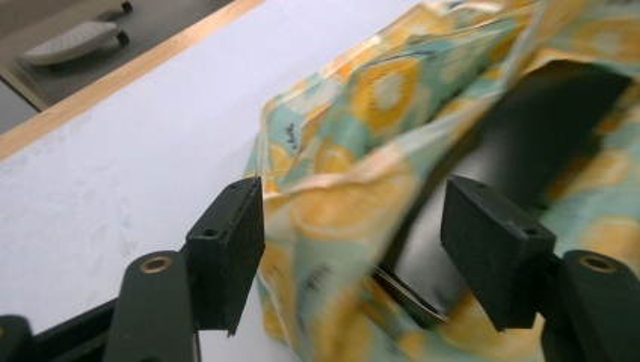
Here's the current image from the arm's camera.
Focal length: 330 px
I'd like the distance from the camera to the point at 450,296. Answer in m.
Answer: 0.126 m
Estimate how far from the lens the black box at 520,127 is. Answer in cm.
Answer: 17.8 cm
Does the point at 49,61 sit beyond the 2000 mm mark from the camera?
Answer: no
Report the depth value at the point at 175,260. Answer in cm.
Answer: 6.8 cm
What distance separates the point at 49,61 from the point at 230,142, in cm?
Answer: 161.3 cm
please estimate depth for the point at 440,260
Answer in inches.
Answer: 5.4 in
